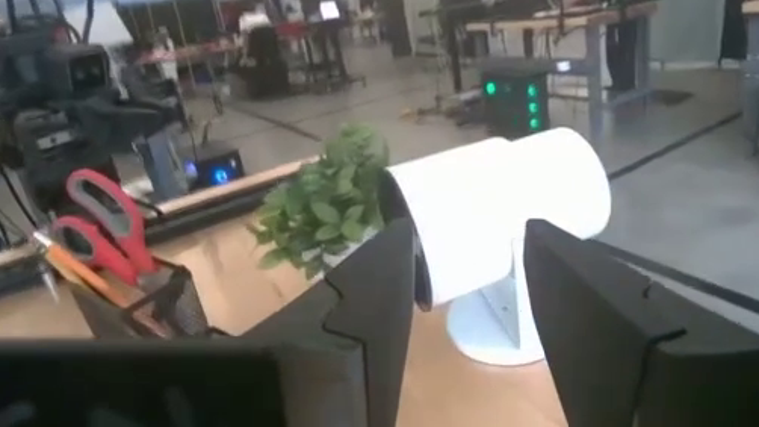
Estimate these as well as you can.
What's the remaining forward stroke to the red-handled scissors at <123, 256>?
0.262 m
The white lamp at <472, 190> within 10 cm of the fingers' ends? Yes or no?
no
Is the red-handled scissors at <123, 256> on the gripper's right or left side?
left
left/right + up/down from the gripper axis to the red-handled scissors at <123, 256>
0.263 m to the left and 0.155 m down
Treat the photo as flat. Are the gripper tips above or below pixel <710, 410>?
above
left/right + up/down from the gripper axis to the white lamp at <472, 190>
0.023 m to the right and 0.071 m down
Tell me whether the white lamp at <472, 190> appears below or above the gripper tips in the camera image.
above
